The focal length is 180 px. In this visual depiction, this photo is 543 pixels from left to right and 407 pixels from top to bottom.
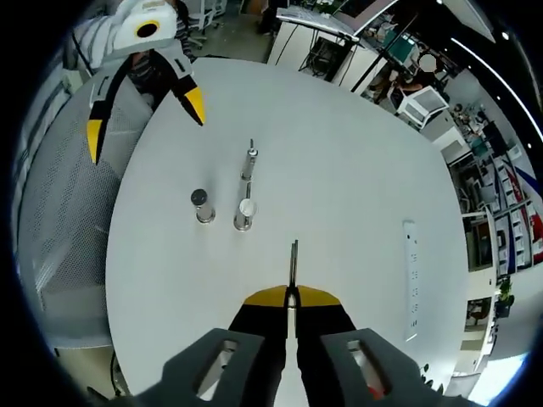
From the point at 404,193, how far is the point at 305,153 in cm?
28.4

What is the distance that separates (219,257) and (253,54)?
2.350 meters

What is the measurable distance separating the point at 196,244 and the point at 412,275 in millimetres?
436

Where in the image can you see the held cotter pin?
(293,259)

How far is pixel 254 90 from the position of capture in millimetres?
344

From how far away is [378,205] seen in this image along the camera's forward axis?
13.28 inches

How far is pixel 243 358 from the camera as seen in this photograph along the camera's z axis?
0.043 metres

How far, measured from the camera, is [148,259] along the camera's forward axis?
0.186 metres

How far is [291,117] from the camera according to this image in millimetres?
344

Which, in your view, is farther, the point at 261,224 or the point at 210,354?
the point at 261,224

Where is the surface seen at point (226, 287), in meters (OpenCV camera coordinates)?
(-0.072, 0.103, 0.209)

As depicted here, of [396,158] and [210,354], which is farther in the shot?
[396,158]

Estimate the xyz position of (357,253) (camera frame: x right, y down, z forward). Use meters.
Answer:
(0.129, 0.079, 0.284)

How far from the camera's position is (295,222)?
269 millimetres

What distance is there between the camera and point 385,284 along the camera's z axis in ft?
0.926

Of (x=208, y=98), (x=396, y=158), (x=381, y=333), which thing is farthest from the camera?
(x=396, y=158)

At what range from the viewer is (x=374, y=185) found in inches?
13.90

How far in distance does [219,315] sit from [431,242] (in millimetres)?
536
